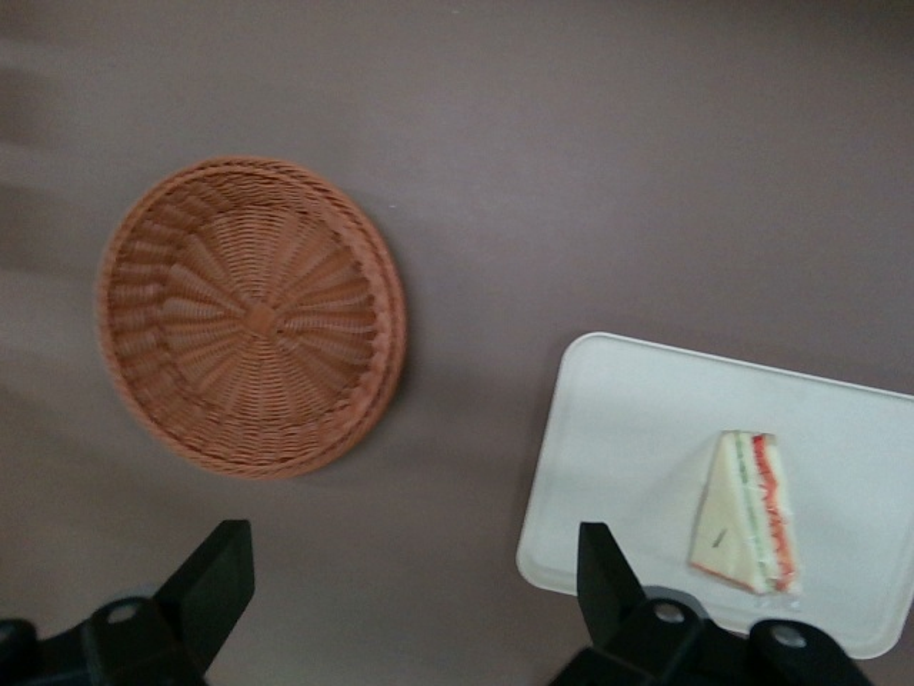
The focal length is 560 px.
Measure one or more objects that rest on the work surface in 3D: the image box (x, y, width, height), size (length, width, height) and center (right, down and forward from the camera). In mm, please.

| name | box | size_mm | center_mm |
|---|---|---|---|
| brown wicker basket | [99, 157, 307, 322] | [282, 281, 61] | [-186, -20, 524] |

